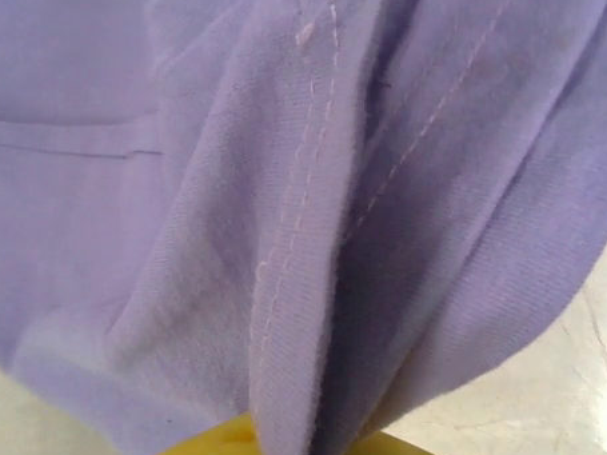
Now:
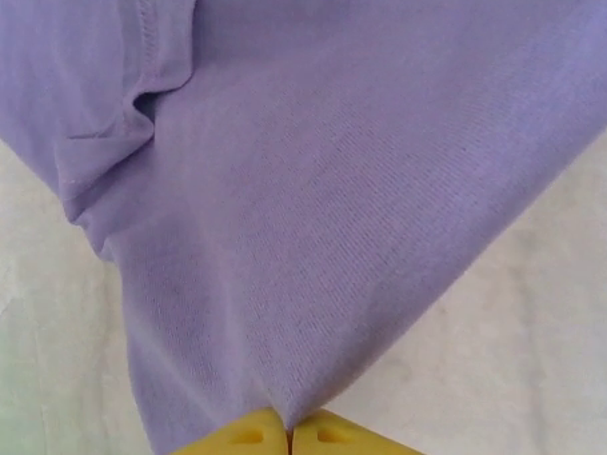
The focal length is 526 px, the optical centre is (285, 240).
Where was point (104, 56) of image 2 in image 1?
out of view
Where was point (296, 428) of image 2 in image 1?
on the gripper
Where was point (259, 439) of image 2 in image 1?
on the gripper
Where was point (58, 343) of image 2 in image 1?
out of view
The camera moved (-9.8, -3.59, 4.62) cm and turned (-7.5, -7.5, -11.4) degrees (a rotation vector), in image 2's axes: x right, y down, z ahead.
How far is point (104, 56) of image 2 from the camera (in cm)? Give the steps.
Same point in image 1: out of view, so can't triangulate
Depth by eye ≈ 22.2 cm
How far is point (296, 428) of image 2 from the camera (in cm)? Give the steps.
Same point in image 1: it moves with the camera, so can't triangulate
Depth by eye ≈ 8.1 cm
